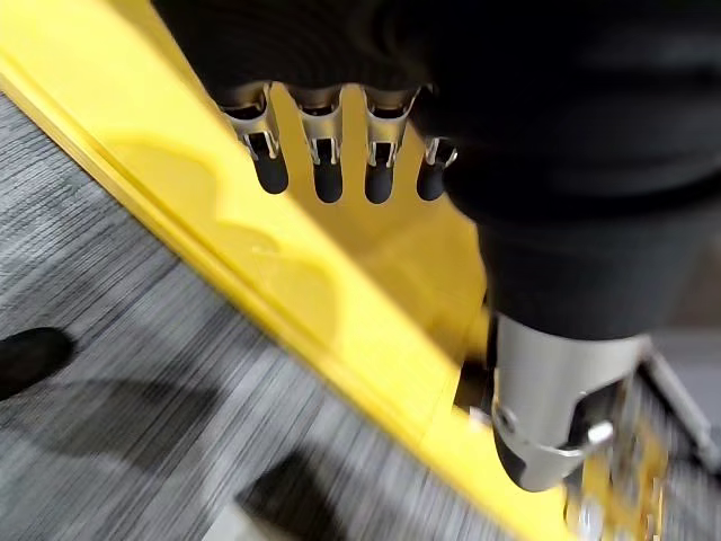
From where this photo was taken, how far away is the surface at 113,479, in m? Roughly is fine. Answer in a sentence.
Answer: The depth of the surface at 113,479 is 0.43 metres.
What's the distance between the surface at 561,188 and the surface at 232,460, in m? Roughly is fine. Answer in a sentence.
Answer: Going straight from the surface at 561,188 to the surface at 232,460 covers 0.57 metres.
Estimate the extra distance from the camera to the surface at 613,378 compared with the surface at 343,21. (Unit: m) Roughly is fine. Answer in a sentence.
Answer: The additional distance from the camera to the surface at 613,378, beyond the surface at 343,21, is 0.07 metres.
